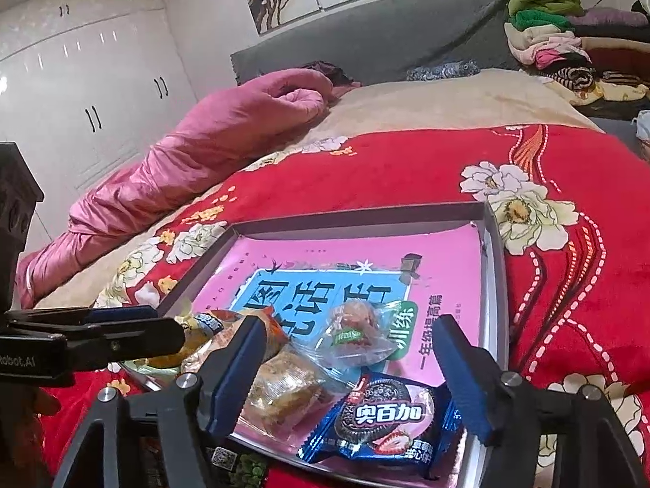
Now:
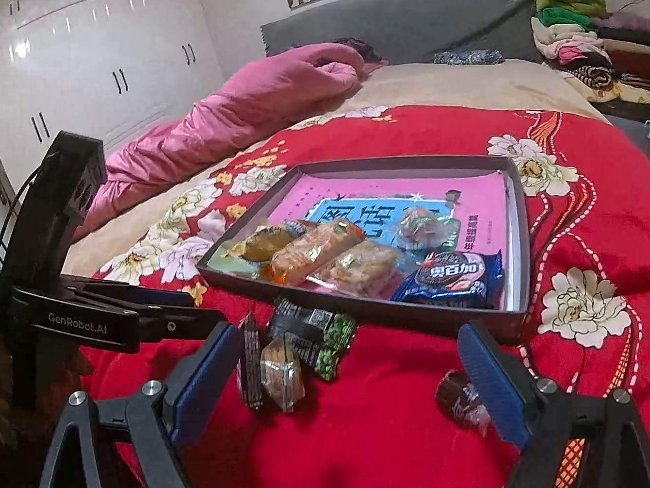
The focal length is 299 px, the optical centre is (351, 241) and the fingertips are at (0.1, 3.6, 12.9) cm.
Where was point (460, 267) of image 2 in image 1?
[398, 409]
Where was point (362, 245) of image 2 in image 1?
[274, 363]
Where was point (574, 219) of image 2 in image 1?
[577, 294]
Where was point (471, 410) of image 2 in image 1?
out of view
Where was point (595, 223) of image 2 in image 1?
[604, 294]
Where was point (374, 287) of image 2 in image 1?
[287, 422]
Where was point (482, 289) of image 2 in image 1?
[425, 452]
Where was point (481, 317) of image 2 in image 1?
out of view
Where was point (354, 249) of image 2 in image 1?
[263, 370]
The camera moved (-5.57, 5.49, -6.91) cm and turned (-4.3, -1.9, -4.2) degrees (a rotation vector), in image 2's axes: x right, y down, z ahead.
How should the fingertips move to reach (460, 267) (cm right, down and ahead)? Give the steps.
Same point in image 1: (398, 409)
Lens distortion: too large to triangulate
Depth ≈ 20.1 cm
Right of the camera ≈ 7.7 cm
Down from the camera ≈ 1.8 cm
Offset = (right, down, depth) − fingertips = (7.7, 1.8, 20.1) − (0.1, 3.6, 12.9) = (7.6, -1.8, 7.2) cm
Between the fingers? no
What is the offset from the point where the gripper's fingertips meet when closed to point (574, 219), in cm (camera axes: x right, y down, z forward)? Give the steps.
Same point in image 1: (577, 294)
Lens distortion: too large to triangulate
Depth ≈ 21.8 cm
Right of the camera ≈ 20.6 cm
Down from the camera ≈ -2.0 cm
Offset = (right, down, depth) − fingertips = (20.6, -2.0, 21.8) − (0.1, 3.6, 12.9) = (20.5, -5.6, 8.9) cm
Between the fingers? no
